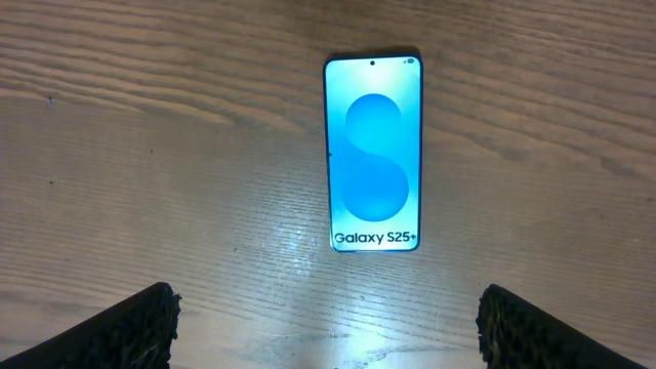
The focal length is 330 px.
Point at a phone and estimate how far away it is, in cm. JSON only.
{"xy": [372, 83], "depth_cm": 25.5}
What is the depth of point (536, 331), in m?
0.070
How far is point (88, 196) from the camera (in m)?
0.295
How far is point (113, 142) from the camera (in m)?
0.284
